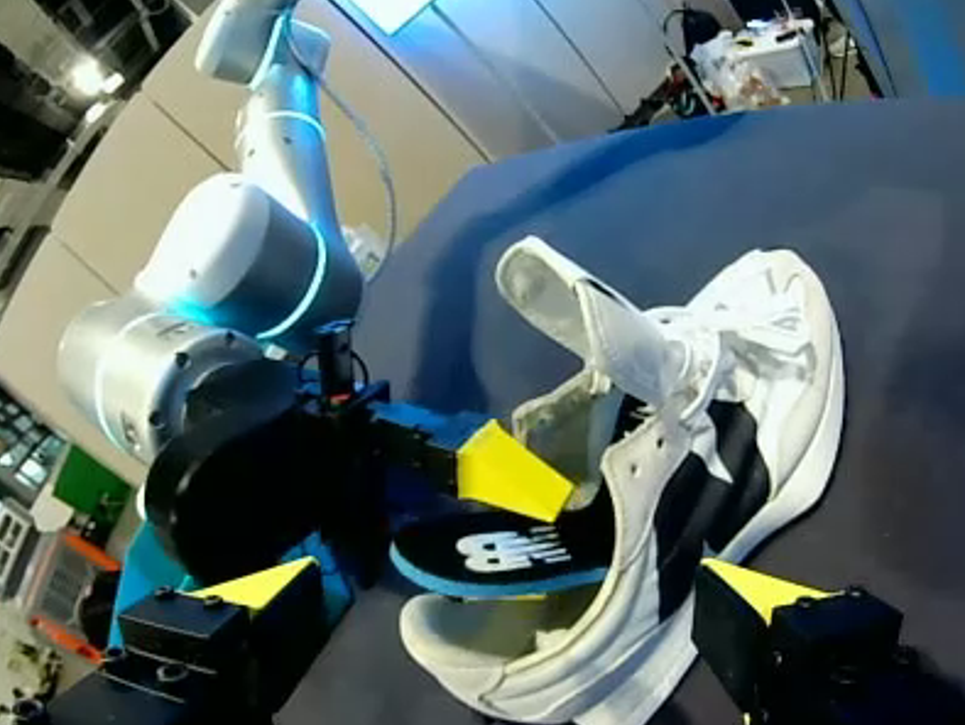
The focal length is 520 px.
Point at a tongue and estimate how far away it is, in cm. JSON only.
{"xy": [623, 336], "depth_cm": 16.5}
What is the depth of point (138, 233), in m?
1.80
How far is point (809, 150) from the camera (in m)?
0.38
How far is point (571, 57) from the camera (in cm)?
222.8
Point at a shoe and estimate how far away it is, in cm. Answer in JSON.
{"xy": [694, 432], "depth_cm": 19.7}
